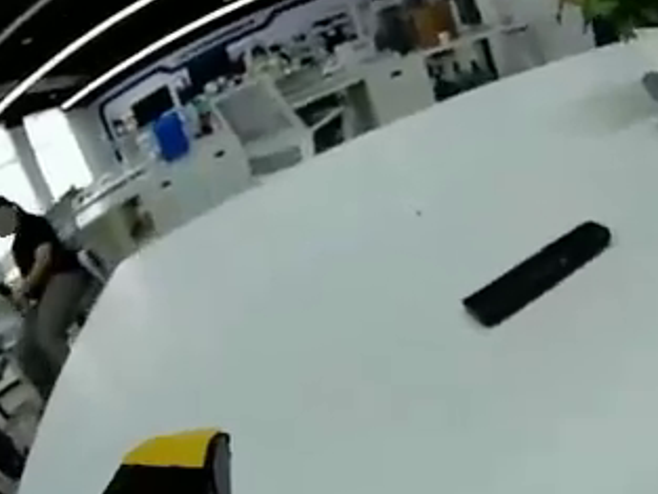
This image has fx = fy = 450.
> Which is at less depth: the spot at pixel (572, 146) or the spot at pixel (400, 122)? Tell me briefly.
The spot at pixel (572, 146) is closer.
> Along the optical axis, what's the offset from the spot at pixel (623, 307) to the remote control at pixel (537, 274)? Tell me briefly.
The remote control at pixel (537, 274) sits 7.3 centimeters further back.
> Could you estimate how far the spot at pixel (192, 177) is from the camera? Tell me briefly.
It's about 246.9 centimeters away.
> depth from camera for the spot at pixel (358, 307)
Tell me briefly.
It's 44.4 centimeters away.
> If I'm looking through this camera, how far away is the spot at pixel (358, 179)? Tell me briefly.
Estimated at 79.4 centimeters.
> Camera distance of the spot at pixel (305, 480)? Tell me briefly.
29.2 centimeters or so.
